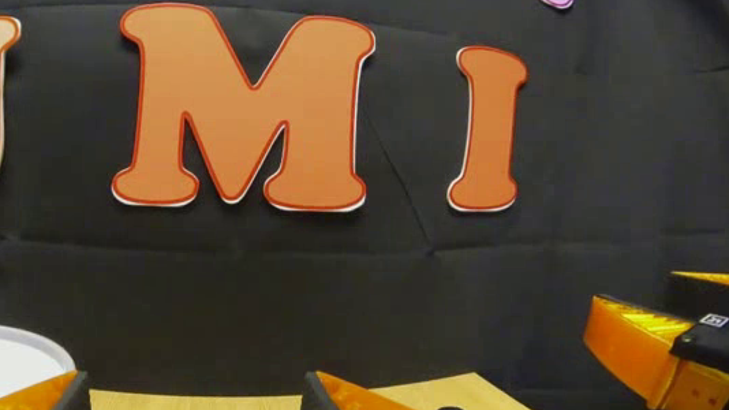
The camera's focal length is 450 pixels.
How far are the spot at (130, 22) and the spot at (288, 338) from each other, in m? approximately 0.568 meters
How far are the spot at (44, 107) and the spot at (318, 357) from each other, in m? approximately 0.587 meters
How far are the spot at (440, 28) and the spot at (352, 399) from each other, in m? approximately 0.654 meters
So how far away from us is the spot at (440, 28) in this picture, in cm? approximately 64.6 centimeters
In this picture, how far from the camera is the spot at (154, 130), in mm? approximately 509 millimeters
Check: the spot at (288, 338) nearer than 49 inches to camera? yep
